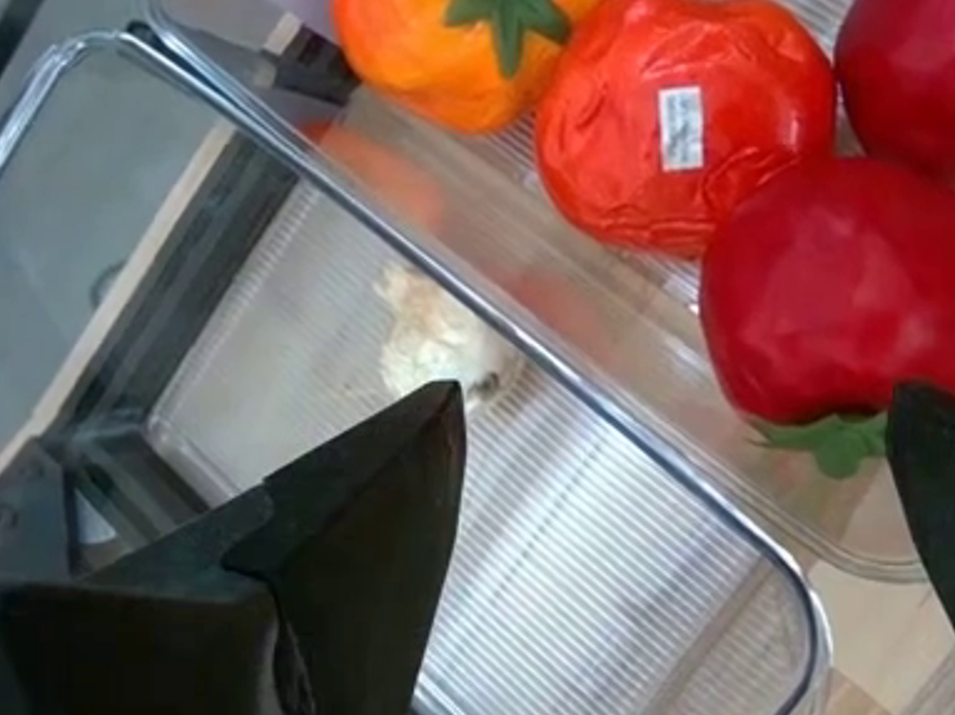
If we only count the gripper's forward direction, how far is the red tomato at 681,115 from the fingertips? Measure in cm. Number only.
10.3
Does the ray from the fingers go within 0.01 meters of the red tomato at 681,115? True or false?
false
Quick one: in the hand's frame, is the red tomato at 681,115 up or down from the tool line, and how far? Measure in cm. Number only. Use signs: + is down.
-2.6
